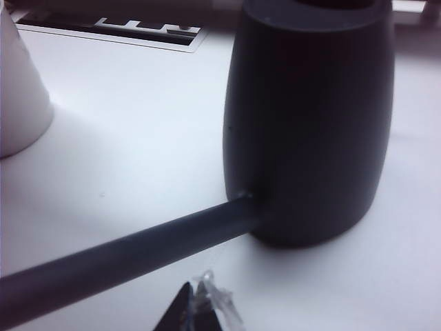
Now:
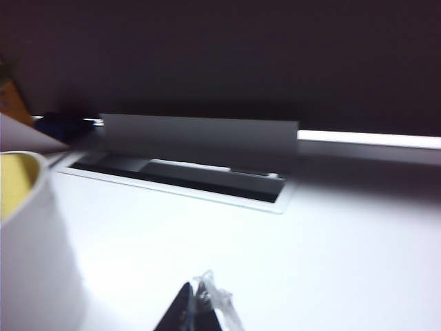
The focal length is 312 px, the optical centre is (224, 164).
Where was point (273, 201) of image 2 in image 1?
[188, 44]
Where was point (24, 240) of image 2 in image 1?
[3, 49]
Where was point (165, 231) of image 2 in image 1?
[105, 67]
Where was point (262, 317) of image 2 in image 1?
[169, 109]
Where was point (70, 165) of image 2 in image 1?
[19, 23]
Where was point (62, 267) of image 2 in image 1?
[31, 77]
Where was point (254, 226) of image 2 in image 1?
[172, 61]
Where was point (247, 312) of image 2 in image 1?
[160, 108]
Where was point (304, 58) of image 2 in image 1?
out of view
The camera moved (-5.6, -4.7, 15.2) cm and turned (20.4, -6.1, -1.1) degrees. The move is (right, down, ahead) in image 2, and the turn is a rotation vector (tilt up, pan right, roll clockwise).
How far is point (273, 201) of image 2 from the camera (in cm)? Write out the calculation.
In image 1: (188, 44)
Lens distortion: small
Corrected for the turn = (188, 44) rotated by (-20.4, 6.1, 1.1) degrees = (224, 161)
Shift in x = 224 - 273 = -49 px
Pixels from centre = 224 - 224 = 0 px
Depth = (focal length · move right - pixels from centre · move ahead) / shift = (312 · (-5.6) - 0 · 15.2) / (-49) = (-1747.2 - 0) / (-49) = -1747.2 / (-49) = 35.7 cm
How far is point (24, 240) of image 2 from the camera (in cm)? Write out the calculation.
In image 1: (3, 49)
Lens distortion: small
Corrected for the turn = (3, 49) rotated by (-20.4, 6.1, 1.1) degrees = (62, 165)
Shift in y = 165 - 240 = -75 px
Pixels from centre = 165 - 164 = 1 px
Depth = (focal length · move down - pixels from centre · move ahead) / shift = (312 · (-4.7) - 1 · 15.2) / (-75) = (-1466.4 - 15.2) / (-75) = -1481.6 / (-75) = 19.8 cm
